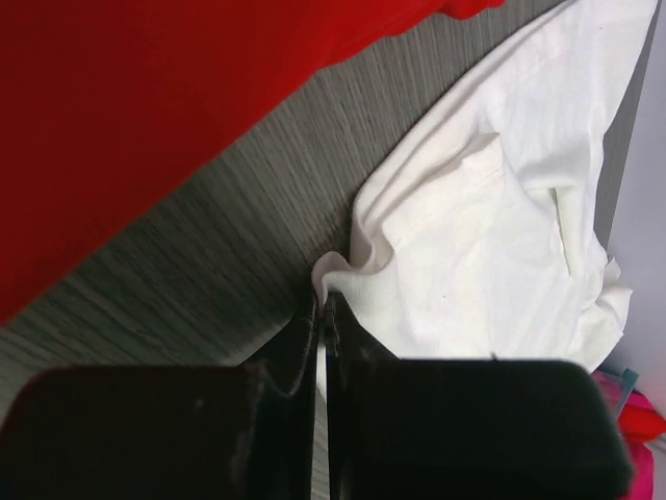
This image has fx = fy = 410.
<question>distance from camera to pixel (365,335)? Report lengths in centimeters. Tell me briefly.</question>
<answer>Depth: 10.2 centimeters.</answer>
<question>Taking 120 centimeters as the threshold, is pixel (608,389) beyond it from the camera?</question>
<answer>No.</answer>
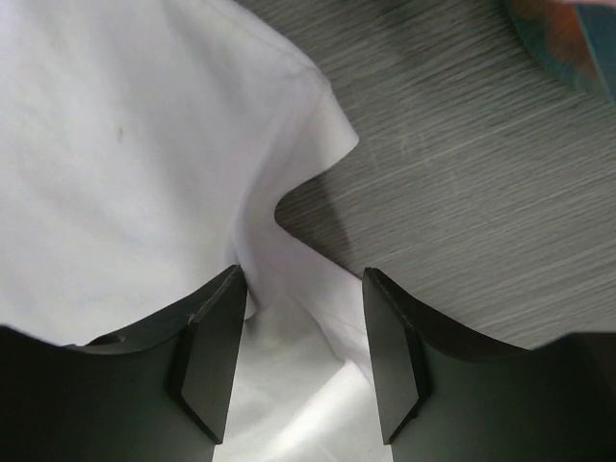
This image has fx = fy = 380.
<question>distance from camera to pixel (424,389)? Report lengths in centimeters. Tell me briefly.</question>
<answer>Depth: 7.1 centimeters.</answer>
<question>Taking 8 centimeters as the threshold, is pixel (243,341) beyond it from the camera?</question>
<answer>Yes.</answer>
